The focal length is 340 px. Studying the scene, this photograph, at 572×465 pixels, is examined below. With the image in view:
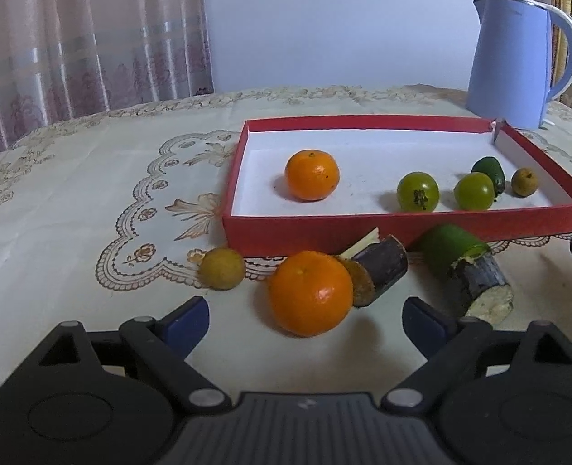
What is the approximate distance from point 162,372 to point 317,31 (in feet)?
3.90

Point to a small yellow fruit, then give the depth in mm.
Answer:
(222,267), 192 mm

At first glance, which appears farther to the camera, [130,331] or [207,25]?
[207,25]

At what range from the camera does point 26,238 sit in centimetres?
24.9

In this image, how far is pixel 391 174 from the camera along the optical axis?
11.98 inches

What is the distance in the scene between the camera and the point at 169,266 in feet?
0.72

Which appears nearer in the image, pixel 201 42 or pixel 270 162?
pixel 270 162

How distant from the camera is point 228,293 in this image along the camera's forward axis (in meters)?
0.20

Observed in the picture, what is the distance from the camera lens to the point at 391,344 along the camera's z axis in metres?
0.16

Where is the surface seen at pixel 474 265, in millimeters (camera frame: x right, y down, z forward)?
(102, 19, 163)

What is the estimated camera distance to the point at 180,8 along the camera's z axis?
100.9cm

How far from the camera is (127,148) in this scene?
40.2cm

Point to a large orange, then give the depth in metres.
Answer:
(312, 293), 0.156 metres

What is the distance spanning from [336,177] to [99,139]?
38.1 centimetres

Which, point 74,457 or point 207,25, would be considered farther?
point 207,25

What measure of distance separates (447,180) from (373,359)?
0.21 metres

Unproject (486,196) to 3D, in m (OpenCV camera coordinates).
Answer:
(0.160, -0.028, 0.236)

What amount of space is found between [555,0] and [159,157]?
1.10 m

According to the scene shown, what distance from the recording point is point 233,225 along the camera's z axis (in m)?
0.21
